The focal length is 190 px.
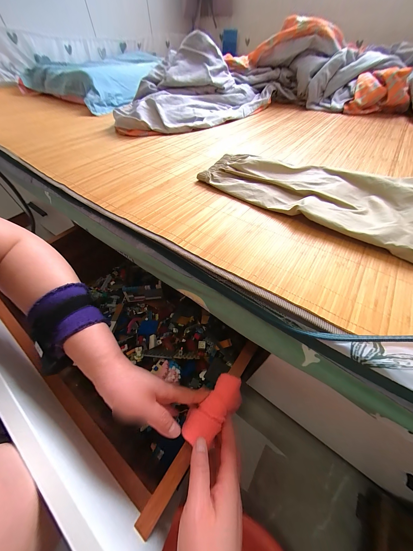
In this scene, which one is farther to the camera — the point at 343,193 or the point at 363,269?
the point at 343,193

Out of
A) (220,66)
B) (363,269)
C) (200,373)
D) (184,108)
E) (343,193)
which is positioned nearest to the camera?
(363,269)

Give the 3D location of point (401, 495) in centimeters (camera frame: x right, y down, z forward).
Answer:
(36.8, 41.6, 35.7)

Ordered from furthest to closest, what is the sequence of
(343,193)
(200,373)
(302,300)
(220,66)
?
(220,66) → (200,373) → (343,193) → (302,300)

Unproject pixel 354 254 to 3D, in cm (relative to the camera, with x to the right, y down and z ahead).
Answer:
(19.5, -2.7, 24.8)

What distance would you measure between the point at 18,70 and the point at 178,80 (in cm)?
81.5

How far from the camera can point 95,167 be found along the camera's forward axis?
1.391 feet

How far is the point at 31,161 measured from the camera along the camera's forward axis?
0.452m

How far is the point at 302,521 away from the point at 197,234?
0.639 meters

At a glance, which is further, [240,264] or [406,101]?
[406,101]

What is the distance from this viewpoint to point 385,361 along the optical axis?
0.162 m

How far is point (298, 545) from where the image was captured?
380 millimetres

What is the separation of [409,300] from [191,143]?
1.833 ft

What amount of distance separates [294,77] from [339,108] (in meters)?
0.231

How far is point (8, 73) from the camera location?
2.682 feet

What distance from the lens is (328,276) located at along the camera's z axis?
22.5cm

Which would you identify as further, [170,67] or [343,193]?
[170,67]

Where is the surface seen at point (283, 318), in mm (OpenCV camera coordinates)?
(85, 47, 208)

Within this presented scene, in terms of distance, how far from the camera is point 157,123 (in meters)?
0.566

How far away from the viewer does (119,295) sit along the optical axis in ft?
1.981

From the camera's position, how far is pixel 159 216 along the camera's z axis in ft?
1.004

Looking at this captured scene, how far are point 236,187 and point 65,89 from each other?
1.018 m

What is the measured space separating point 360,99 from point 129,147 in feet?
2.586
